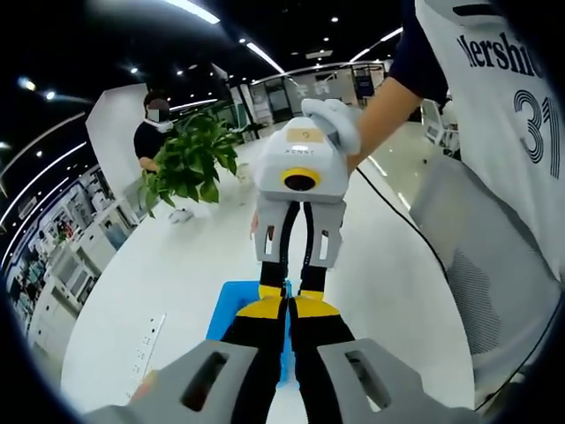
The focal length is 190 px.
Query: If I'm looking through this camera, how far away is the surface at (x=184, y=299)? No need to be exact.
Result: approx. 0.3 m
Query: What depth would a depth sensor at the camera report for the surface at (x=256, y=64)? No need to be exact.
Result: approx. 4.0 m
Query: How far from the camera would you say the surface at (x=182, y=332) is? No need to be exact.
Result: approx. 0.3 m
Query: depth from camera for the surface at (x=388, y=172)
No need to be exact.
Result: approx. 2.2 m
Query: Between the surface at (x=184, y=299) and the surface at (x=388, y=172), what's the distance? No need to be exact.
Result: approx. 2.6 m
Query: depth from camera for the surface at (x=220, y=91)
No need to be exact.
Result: approx. 1.4 m
